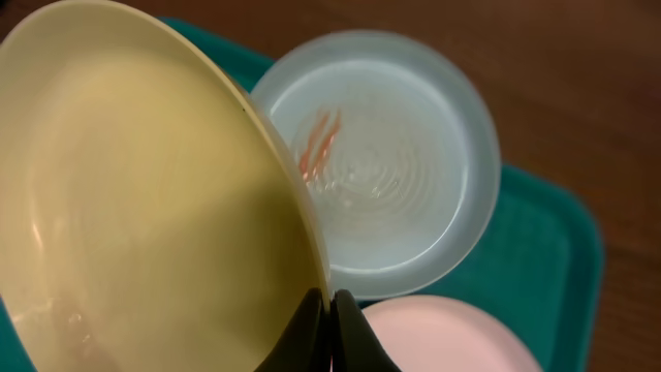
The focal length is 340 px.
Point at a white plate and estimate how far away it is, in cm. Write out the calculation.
Location: (403, 185)
Opposite edges: (339, 33), (442, 273)
Size in pixels = sqrt((442 - 339)^2 + (273 - 33)^2) = 261 px
Physical size ≈ 18.8 cm
Depth = focal length * physical size / size in pixels = 340 * 18.8 / 261 = 24.5 cm
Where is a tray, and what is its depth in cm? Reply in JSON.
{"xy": [527, 277], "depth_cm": 25.5}
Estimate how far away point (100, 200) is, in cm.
14.5
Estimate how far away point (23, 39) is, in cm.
12.6
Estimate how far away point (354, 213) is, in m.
0.247
